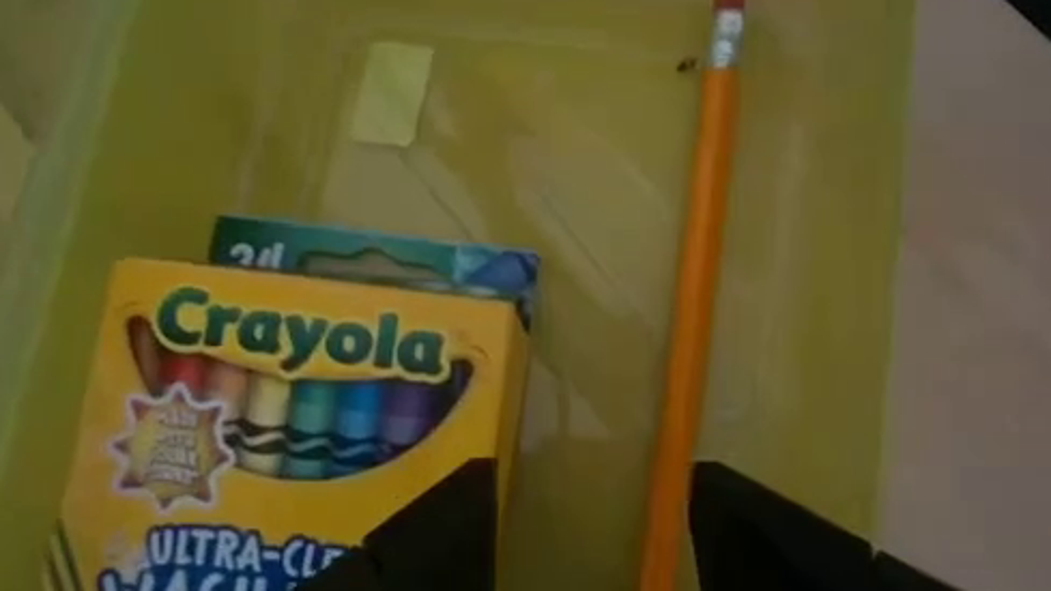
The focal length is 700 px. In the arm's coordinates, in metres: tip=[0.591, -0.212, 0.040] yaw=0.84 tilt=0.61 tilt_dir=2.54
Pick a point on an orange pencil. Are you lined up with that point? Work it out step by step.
Orange pencil: at (678, 353)
Spot straight below the gripper: (608, 513)
Gap right in the image ≈ 0.015 m
Gap up in the image ≈ 0.031 m
Image right, in the arm's axes = (cos(yaw), sin(yaw)) = (cos(0.84), sin(0.84)) = (0.667, 0.745)
Image up, in the arm's axes = (-sin(yaw), cos(yaw)) = (-0.745, 0.667)
Move = gap right * image right + gap up * image up = 0.015 * (0.667, 0.745) + 0.031 * (-0.745, 0.667) = (-0.013, 0.032) m
New position = tip + move = (0.591, -0.212) + (-0.013, 0.032) = (0.578, -0.180) m
Distance to move = sqrt((-0.013)^2 + 0.032^2) = 0.035 m
Lined up (within 0.02 m)? 0.035 >= 0.02, so no
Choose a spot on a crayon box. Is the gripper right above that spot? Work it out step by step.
Crayon box: at (291, 450)
Spot straight below the gripper: (608, 513)
Gap right in the image ≈ -0.051 m
Gap up in the image ≈ 0.009 m
Image right, in the arm's axes = (cos(yaw), sin(yaw)) = (cos(0.84), sin(0.84)) = (0.667, 0.745)
Image up, in the arm's axes = (-sin(yaw), cos(yaw)) = (-0.745, 0.667)
Move = gap right * image right + gap up * image up = -0.051 * (0.667, 0.745) + 0.009 * (-0.745, 0.667) = (-0.041, -0.032) m
New position = tip + move = (0.591, -0.212) + (-0.041, -0.032) = (0.550, -0.244) m
Distance to move = sqrt((-0.041)^2 + (-0.032)^2) = 0.052 m
Lined up (within 0.02 m)? 0.052 >= 0.02, so no
